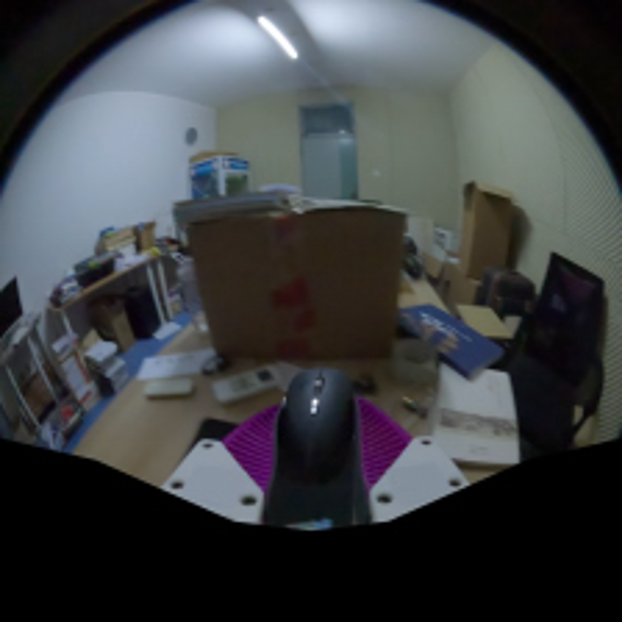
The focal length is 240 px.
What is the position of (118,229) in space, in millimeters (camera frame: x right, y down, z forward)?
(-2060, -866, 1836)

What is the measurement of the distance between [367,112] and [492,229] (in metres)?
2.728

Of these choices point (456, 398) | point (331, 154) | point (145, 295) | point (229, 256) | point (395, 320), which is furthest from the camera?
point (331, 154)

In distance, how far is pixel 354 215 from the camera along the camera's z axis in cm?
38.8

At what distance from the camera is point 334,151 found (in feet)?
10.215

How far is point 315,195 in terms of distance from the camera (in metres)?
3.490

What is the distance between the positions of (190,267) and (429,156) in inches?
145.16

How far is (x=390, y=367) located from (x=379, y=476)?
1.425 feet

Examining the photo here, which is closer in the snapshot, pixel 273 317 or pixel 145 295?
pixel 273 317

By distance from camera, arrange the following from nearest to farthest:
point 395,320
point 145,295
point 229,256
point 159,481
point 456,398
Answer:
point 159,481, point 456,398, point 229,256, point 395,320, point 145,295

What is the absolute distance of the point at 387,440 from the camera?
9.9cm

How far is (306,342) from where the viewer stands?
0.504m

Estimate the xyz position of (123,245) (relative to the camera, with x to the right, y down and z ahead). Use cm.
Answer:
(-199.2, -68.5, 191.7)

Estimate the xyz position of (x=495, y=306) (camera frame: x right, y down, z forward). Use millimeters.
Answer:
(1252, -24, 1296)

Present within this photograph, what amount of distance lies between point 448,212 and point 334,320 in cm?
355.7

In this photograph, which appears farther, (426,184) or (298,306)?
(426,184)

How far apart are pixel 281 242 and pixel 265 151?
388.9cm

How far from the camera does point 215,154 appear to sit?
298.9 cm

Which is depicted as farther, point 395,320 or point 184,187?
point 184,187

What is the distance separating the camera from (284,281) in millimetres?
446

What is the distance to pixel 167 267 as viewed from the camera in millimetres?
2748

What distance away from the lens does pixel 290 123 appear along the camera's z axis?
3.027 m

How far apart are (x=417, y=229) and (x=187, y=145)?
12.073 feet
